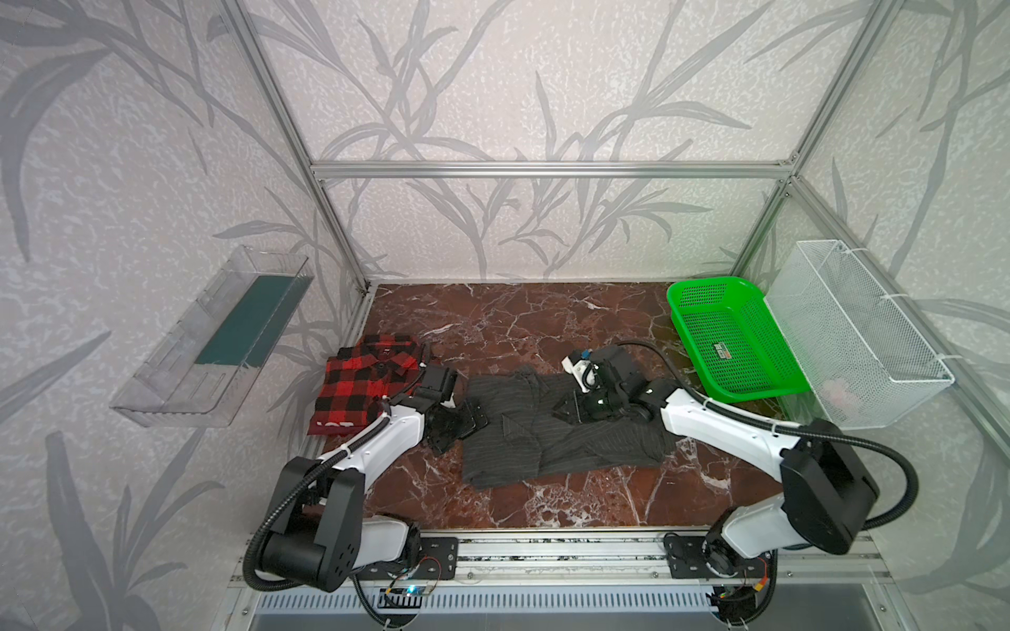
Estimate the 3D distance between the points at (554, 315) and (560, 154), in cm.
44.6
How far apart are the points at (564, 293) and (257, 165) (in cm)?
83.0
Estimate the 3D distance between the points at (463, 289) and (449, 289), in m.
0.047
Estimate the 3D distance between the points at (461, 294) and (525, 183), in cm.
39.4
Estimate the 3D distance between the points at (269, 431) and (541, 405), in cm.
61.3
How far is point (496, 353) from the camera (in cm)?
108.2
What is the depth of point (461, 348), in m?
1.095
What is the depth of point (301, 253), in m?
0.976
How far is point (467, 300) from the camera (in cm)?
120.1
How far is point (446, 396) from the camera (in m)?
0.746
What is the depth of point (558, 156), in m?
0.976
